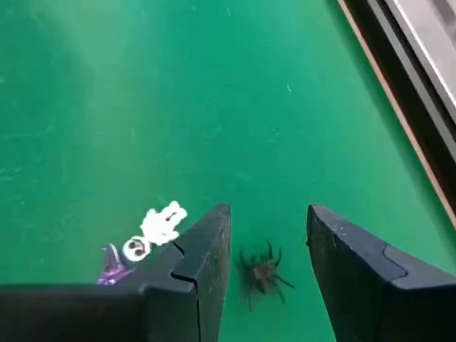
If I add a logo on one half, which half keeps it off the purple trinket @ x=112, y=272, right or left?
right
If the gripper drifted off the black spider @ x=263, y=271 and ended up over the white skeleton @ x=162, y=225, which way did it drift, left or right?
left
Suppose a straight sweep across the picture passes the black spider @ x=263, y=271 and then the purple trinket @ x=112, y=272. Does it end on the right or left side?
left
